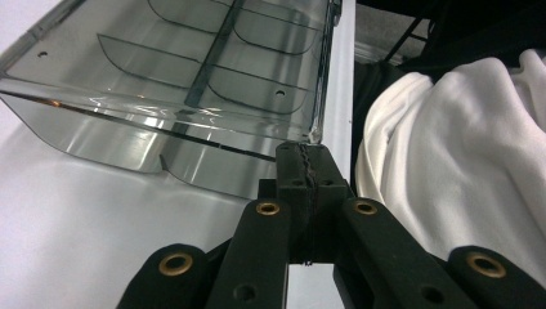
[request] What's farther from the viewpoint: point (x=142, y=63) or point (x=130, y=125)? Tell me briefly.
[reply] I'd go with point (x=142, y=63).
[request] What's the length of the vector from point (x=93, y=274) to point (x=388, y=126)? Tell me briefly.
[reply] Around 24.7 centimetres.
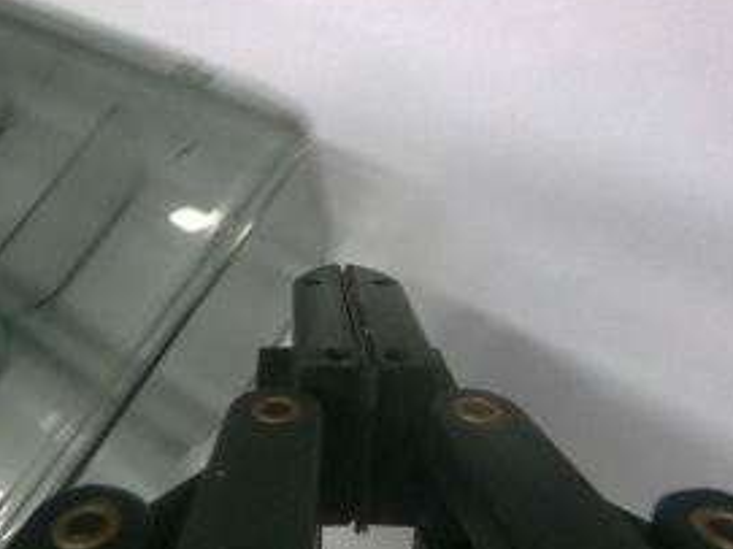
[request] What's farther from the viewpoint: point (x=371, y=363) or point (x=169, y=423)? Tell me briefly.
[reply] I'd go with point (x=169, y=423).
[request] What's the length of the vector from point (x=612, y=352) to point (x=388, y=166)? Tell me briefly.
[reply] Around 6.8 centimetres.
